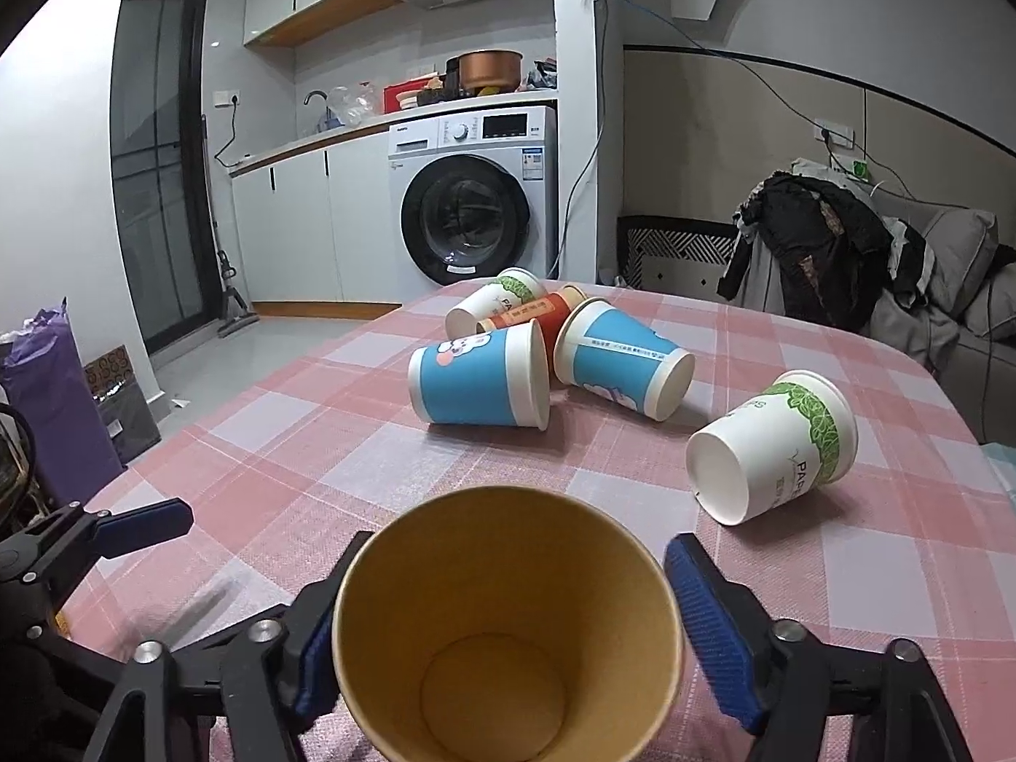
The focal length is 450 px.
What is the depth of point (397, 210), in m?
1.458
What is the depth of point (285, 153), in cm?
158.2
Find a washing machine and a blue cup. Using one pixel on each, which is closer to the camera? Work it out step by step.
Washing machine: at (475, 178), depth ~ 131.2 cm
Blue cup: at (491, 379), depth ~ 26.9 cm
Comparison: 26.9 < 131.2
Answer: blue cup
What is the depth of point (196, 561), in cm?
19.7
